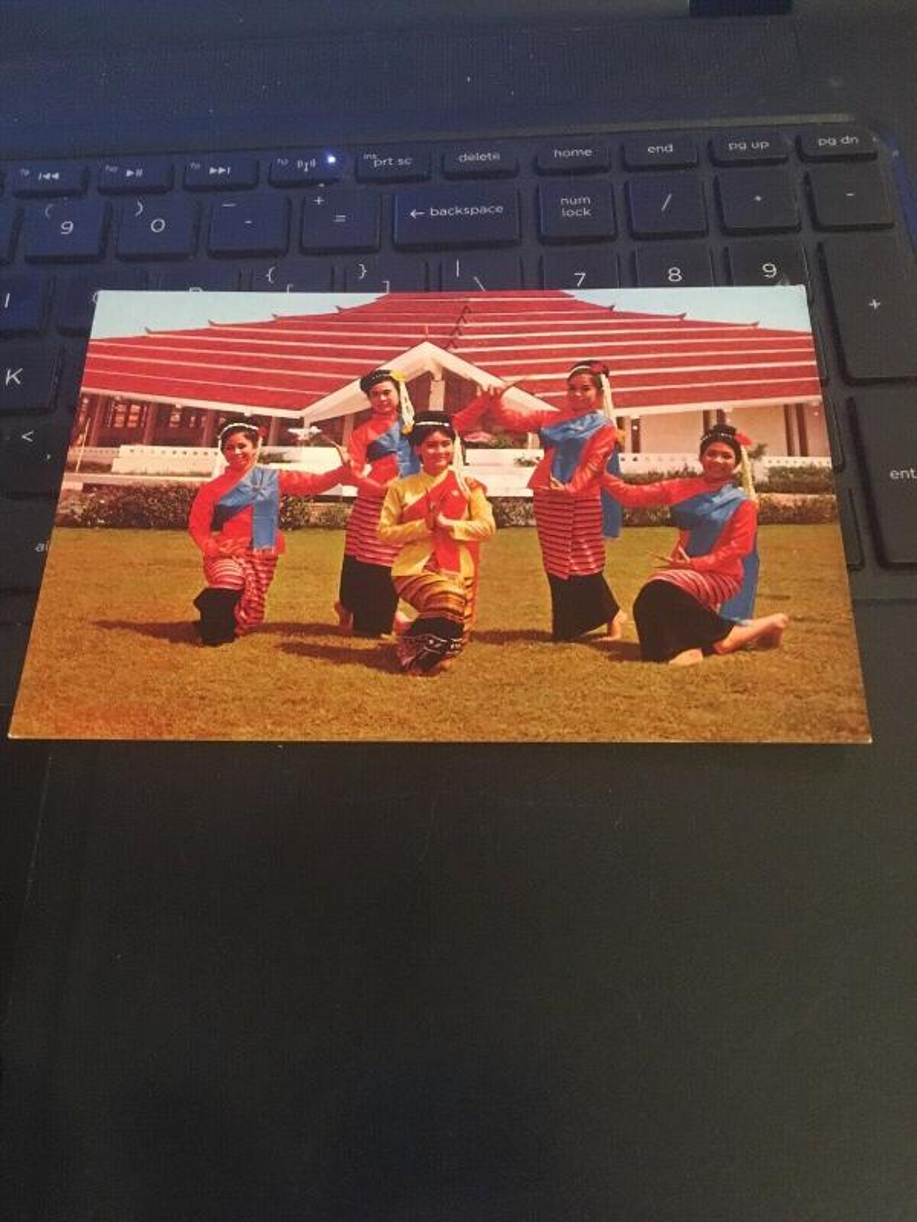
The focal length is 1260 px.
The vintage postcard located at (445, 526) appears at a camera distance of 9.2 in.
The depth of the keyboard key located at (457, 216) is 10.2 in.
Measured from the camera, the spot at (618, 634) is 8.9 in away.
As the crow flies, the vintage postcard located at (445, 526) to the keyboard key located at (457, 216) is 2.8 in.
